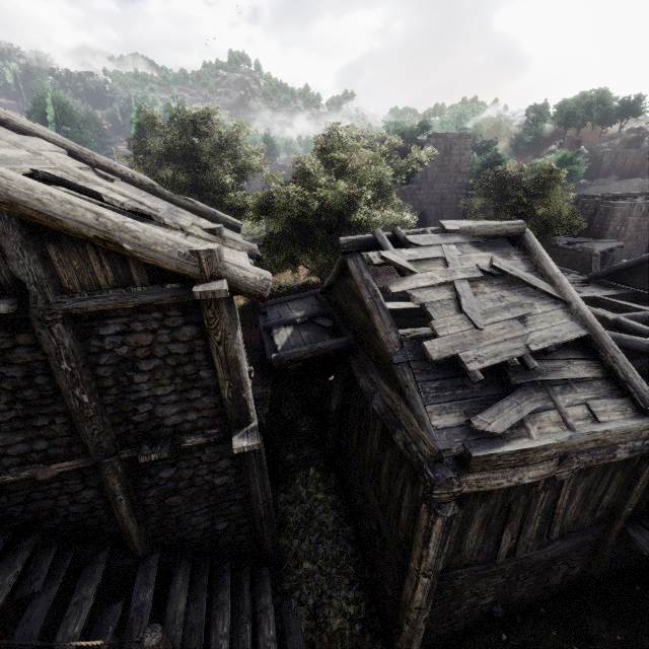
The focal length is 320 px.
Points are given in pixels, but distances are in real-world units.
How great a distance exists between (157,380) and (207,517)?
3.64 m

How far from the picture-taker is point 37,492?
5.83 meters

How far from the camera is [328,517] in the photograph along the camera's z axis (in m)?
9.55

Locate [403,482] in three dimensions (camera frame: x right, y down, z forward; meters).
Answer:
(1.56, 3.13, 6.44)

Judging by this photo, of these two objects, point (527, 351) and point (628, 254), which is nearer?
point (527, 351)

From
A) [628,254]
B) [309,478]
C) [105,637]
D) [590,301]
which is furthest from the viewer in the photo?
[628,254]

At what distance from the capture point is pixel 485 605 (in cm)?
727

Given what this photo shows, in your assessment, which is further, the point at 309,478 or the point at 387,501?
the point at 309,478

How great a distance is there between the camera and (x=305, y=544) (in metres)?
8.94

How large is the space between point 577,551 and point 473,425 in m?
5.12

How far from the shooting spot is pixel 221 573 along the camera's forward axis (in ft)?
24.6

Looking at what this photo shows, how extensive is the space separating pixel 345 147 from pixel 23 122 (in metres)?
14.1

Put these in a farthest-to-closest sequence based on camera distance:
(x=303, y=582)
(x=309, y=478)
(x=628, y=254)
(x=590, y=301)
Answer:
1. (x=628, y=254)
2. (x=590, y=301)
3. (x=309, y=478)
4. (x=303, y=582)

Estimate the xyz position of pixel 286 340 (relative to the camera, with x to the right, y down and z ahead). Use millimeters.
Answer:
(-1182, 489, 10086)

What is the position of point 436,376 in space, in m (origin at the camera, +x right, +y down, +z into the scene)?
(2.19, 1.02, 6.34)

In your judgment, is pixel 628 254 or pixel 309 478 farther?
pixel 628 254

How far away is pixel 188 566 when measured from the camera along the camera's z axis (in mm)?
7113

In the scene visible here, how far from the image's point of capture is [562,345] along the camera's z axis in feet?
24.0

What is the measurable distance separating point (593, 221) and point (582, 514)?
30259 millimetres

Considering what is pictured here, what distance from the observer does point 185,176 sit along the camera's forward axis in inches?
688

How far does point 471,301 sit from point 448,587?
588 centimetres

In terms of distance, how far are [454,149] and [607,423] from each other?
26508 mm

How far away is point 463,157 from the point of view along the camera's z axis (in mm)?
26953
